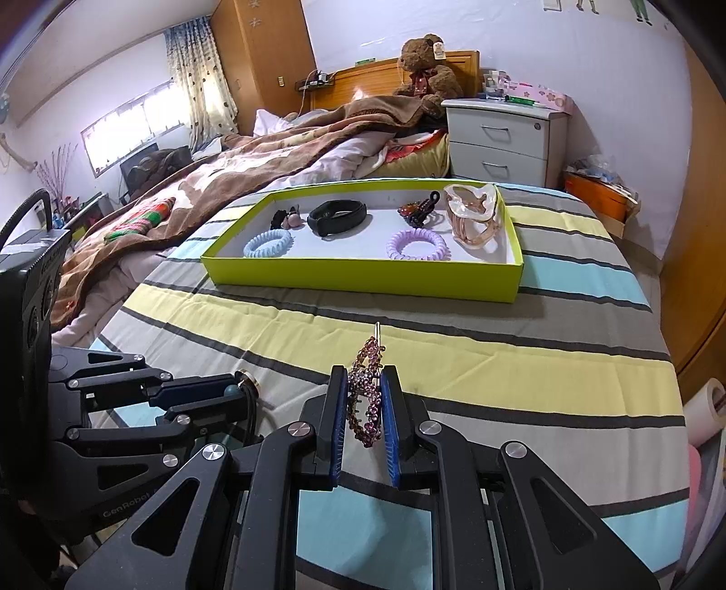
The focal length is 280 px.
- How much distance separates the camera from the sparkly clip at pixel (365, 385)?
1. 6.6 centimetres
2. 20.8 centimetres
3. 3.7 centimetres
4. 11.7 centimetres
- 4
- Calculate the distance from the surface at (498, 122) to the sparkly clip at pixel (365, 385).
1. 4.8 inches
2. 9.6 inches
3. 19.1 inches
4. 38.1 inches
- 4
